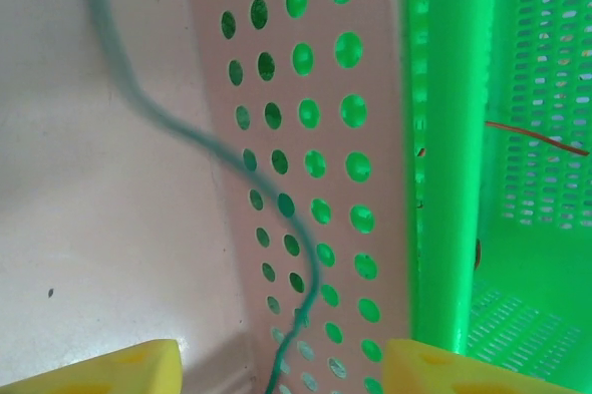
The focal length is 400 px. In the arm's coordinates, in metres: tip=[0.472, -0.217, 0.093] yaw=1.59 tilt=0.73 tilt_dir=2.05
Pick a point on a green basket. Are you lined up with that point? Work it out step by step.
Green basket: at (499, 42)
Spot straight below the gripper: (164, 286)
Offset right in the picture ≈ 0.240 m
Offset up in the picture ≈ 0.125 m
Picture right, in the arm's axes = (cos(yaw), sin(yaw)) = (cos(1.59), sin(1.59)) = (-0.019, 1.000)
Picture up, in the arm's axes = (-sin(yaw), cos(yaw)) = (-1.000, -0.019)
Move = offset right × picture right + offset up × picture up = 0.240 × (-0.019, 1.000) + 0.125 × (-1.000, -0.019) = (-0.130, 0.238) m
Goal = tip + move = (0.472, -0.217) + (-0.130, 0.238) = (0.342, 0.021) m
Distance to move = √((-0.130)² + 0.238²) = 0.271 m
Lined up (within 0.02 m)? 0.271 ≥ 0.02, so no
